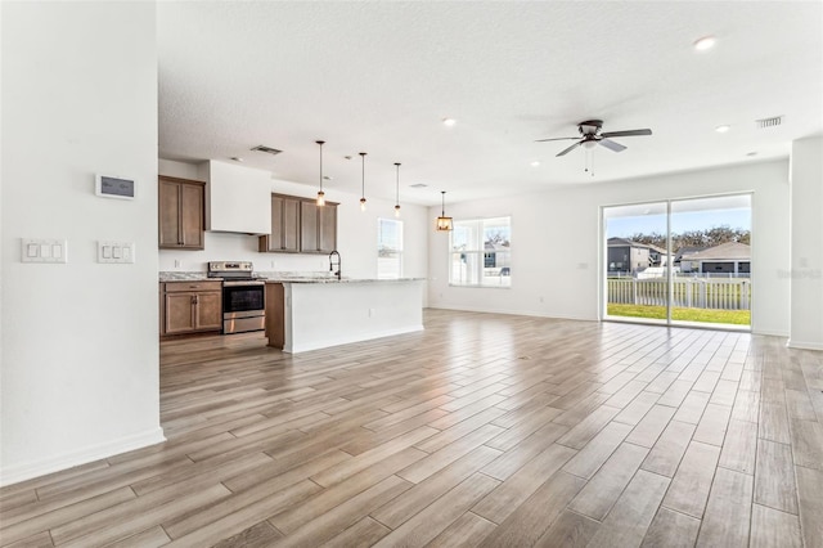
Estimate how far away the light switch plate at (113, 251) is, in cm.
237.3
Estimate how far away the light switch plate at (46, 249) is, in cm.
215.0
